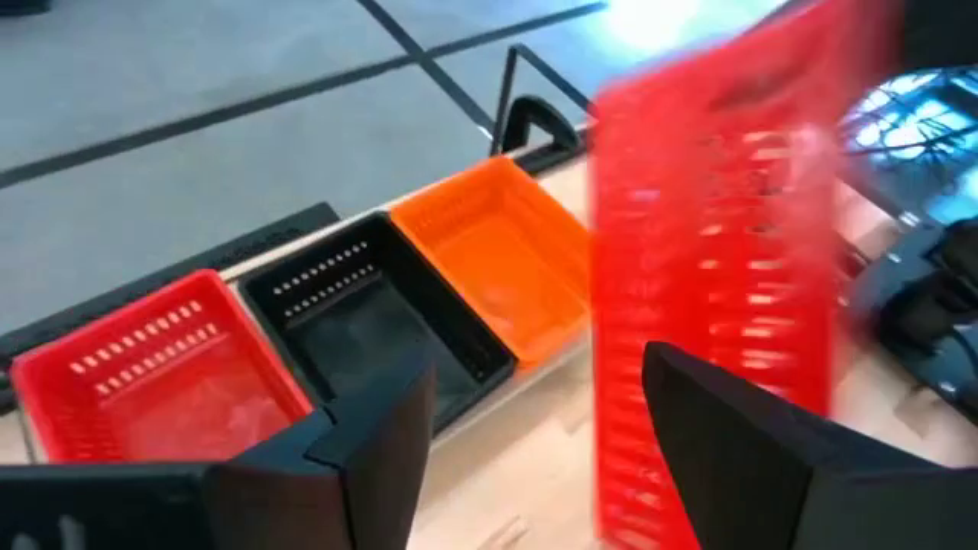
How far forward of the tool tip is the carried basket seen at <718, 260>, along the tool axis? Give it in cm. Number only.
1.5

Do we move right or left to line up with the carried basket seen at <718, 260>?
right

